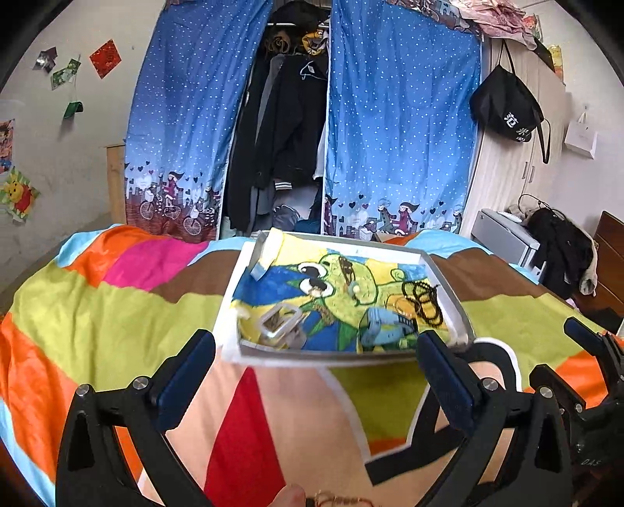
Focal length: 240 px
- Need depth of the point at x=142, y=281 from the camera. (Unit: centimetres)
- 37.1 centimetres.
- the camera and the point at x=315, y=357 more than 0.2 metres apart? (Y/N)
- Y.
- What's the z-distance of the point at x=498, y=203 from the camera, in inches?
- 36.6 inches.
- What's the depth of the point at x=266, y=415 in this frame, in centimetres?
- 24.0 centimetres.
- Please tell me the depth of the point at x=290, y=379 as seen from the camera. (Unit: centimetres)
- 27.4 centimetres.
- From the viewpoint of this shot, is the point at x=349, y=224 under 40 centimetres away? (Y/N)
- N.
